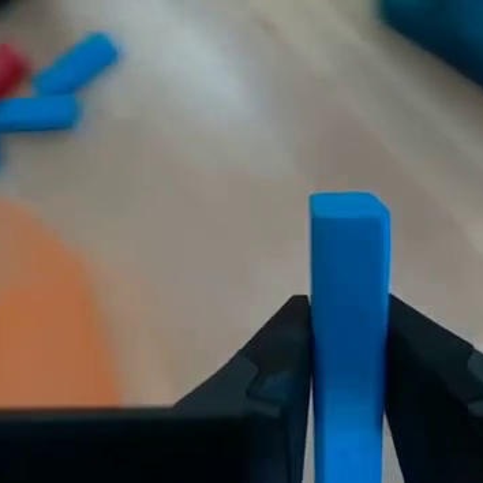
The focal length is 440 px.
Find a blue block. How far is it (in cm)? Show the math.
Position in the image: (349, 295)
Endpoints: (314, 341), (385, 341)
Size in the image = 385 − 314 = 71 px
True size ≈ 1.4 cm
Depth = focal length × true size ÷ size in the image = 440 × 1.4 ÷ 71 = 8.7 cm
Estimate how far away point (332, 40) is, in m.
0.324
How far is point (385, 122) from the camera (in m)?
0.285
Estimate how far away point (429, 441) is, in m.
0.070
